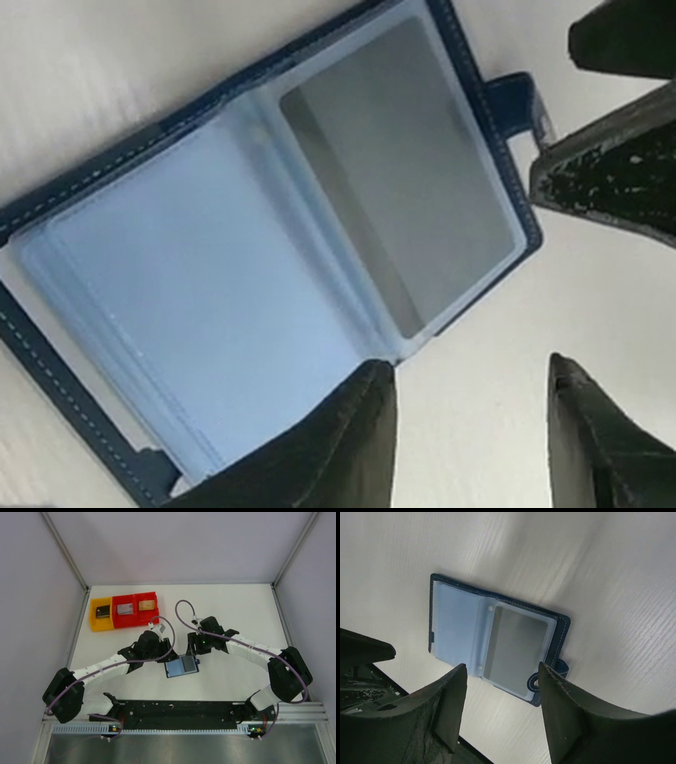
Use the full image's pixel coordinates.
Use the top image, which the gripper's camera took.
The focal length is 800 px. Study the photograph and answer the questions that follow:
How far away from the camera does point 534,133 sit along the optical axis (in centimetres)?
25.7

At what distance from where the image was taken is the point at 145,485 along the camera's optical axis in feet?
0.723

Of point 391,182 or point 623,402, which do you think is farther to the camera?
point 623,402

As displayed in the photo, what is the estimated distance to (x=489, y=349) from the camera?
28.2 cm

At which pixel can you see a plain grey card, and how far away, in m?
(404, 173), 0.244 m

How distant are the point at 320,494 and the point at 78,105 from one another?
0.146 meters

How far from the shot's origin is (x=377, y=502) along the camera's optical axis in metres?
0.124

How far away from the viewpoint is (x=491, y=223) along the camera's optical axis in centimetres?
26.5

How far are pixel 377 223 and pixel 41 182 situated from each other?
0.299 ft

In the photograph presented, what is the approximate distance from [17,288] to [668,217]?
148 millimetres

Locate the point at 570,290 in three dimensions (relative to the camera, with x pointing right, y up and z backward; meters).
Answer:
(0.090, -0.014, -0.299)

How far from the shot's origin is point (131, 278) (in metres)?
0.206

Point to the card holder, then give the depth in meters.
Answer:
[150, 256], 0.207 meters

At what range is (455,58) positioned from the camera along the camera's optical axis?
25.1cm

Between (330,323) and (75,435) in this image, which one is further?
(330,323)

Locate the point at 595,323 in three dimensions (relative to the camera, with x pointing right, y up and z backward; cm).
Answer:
(10.4, -2.8, -30.9)

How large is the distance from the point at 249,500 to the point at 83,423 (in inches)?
5.43

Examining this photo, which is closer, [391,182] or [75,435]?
[75,435]

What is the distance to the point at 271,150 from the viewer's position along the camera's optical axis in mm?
221
